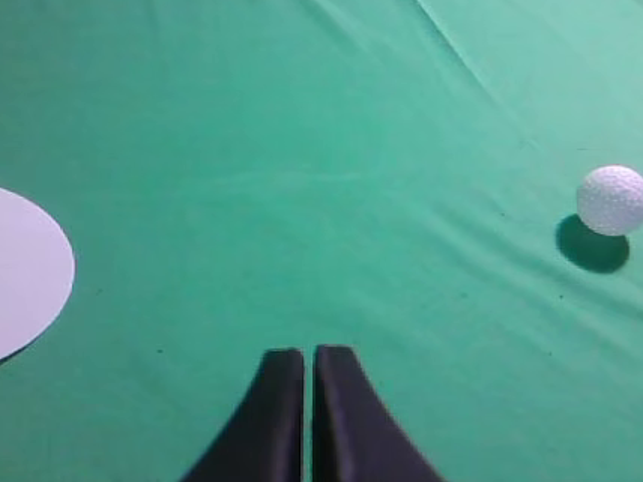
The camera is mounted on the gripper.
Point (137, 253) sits 373 millimetres from the camera.
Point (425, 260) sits 398 millimetres from the camera.
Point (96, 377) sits 318 millimetres from the camera.
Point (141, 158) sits 425 millimetres from the camera.
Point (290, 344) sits 346 millimetres from the camera.
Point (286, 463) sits 85 millimetres from the camera.
